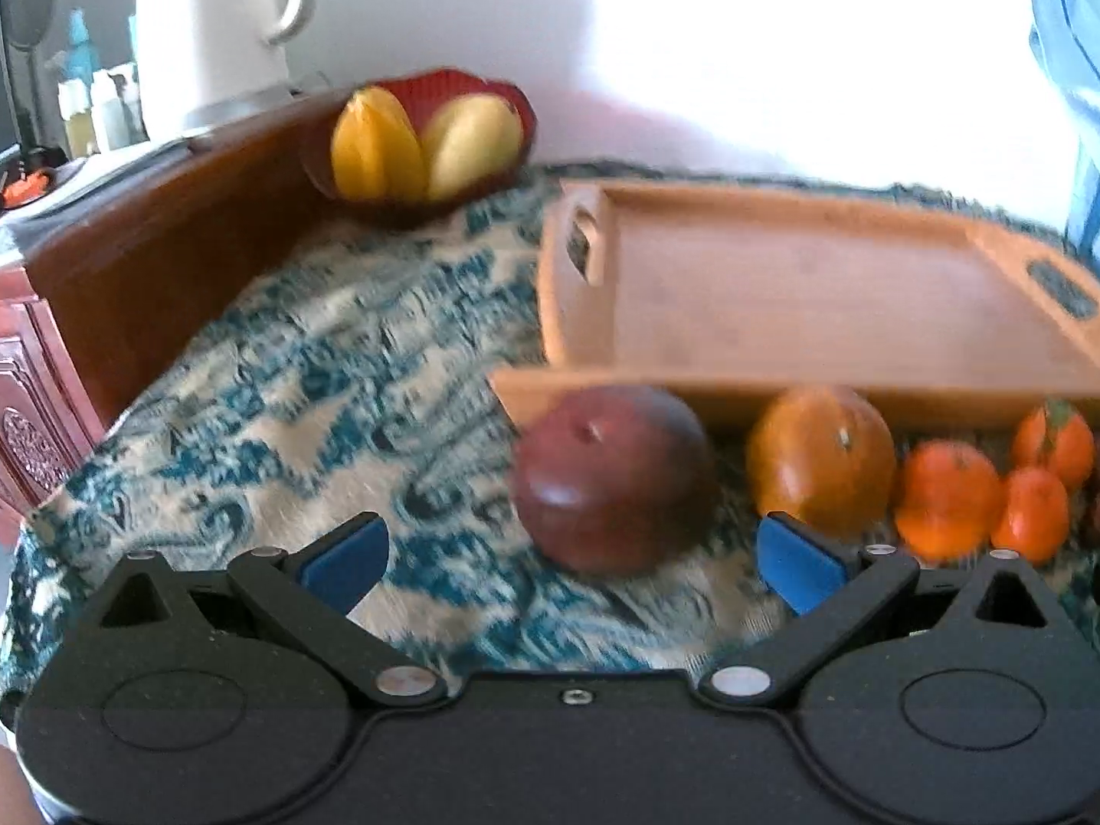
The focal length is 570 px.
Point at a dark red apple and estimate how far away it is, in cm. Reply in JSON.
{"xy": [614, 479], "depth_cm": 15.8}
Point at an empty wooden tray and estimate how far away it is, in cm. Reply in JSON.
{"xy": [825, 293], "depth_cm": 30.2}
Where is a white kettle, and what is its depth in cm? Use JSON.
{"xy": [212, 10], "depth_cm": 36.1}
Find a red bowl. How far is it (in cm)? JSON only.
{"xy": [427, 148], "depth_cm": 43.8}
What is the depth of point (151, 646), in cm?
5.4
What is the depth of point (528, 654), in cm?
15.5
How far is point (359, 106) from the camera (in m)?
0.382
